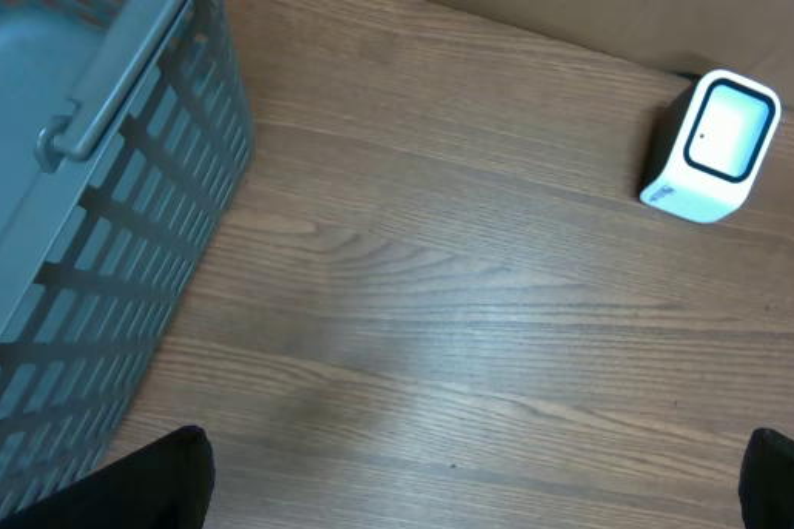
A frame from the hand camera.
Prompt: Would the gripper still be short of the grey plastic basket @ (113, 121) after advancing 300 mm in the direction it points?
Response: No

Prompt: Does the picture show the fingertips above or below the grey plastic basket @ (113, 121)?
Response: Below

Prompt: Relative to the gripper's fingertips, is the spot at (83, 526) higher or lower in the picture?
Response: Lower

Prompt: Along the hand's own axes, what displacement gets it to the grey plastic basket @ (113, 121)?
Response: Left: 13.6 cm, up: 4.3 cm, forward: 12.6 cm

